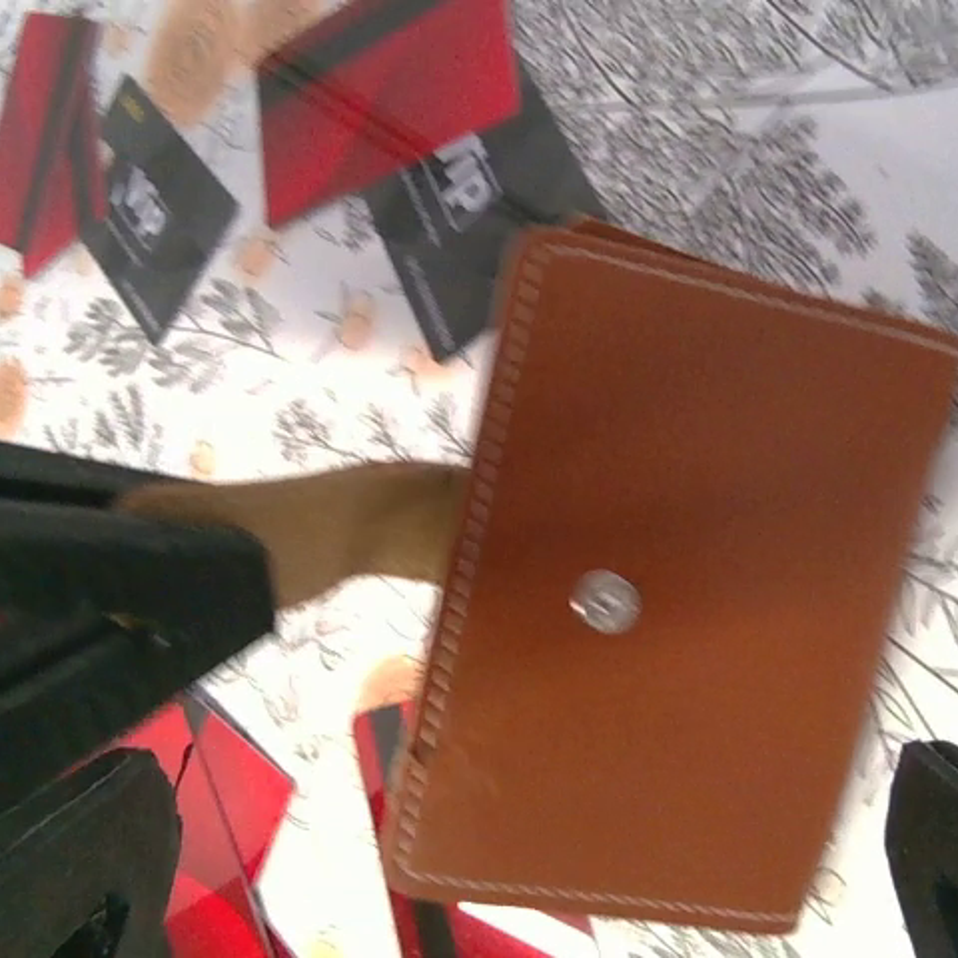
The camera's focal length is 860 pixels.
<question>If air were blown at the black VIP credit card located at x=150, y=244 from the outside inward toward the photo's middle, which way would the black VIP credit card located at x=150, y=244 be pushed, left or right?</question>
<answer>right</answer>
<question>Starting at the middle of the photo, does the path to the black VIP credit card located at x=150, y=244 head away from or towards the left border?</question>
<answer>towards</answer>
